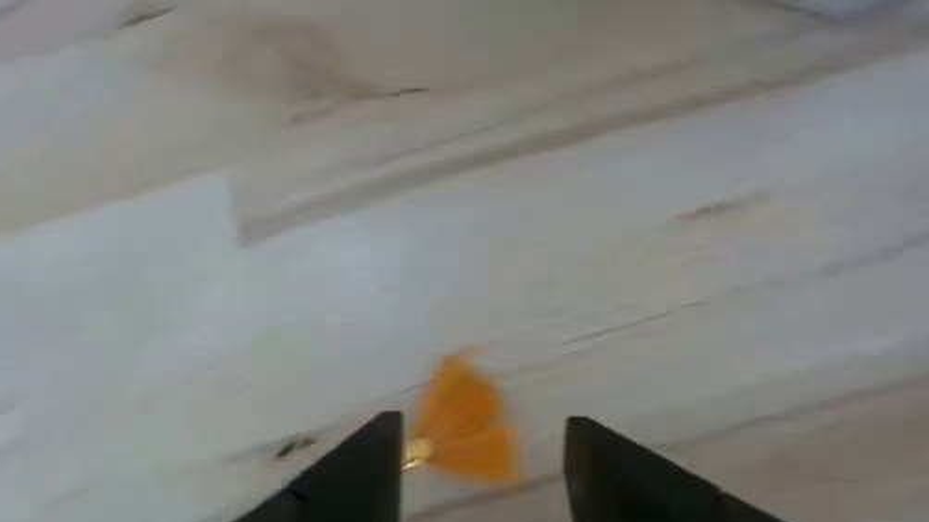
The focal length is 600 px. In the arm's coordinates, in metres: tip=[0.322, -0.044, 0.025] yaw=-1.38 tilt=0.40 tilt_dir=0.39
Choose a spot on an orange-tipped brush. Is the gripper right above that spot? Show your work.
Orange-tipped brush: at (463, 437)
Going straight down, the gripper lands at: (487, 417)
Error right in the picture ≈ -0.006 m
Error up in the picture ≈ -0.005 m
Picture right, in the arm's axes = (cos(yaw), sin(yaw)) = (cos(-1.38), sin(-1.38)) = (0.190, -0.982)
Picture up, in the arm's axes = (-sin(yaw), cos(yaw)) = (0.982, 0.190)
Move = error right × picture right + error up × picture up = -0.006 × (0.190, -0.982) + (-0.005) × (0.982, 0.190) = (-0.006, 0.005) m
Goal = tip + move = (0.322, -0.044) + (-0.006, 0.005) = (0.316, -0.039) m
Length of the move = √((-0.006)² + 0.005²) = 0.008 m
Lined up (within 0.02 m)? 0.008 < 0.02, so yes
